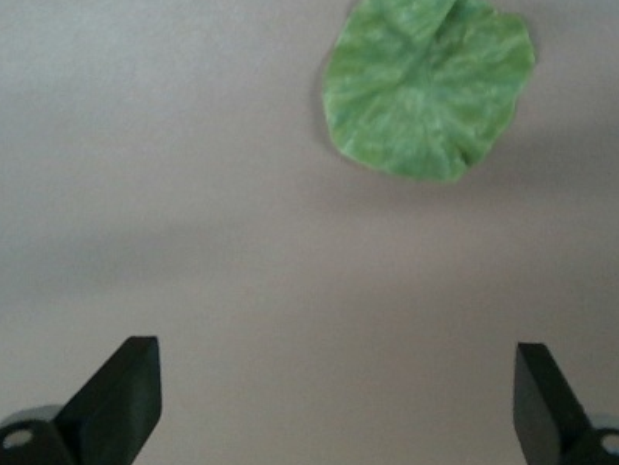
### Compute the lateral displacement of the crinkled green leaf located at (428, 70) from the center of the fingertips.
38 mm to the right

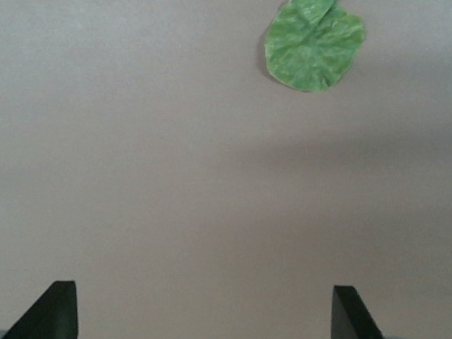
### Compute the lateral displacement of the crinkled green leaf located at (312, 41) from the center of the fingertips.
103 mm to the right

